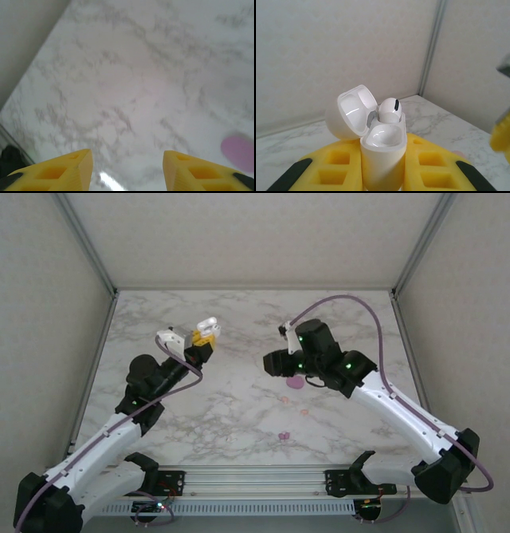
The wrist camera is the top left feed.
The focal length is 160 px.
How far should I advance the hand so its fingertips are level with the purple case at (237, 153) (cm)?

approx. 12.9 centimetres

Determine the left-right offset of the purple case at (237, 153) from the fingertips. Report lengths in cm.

right: 18.7 centimetres

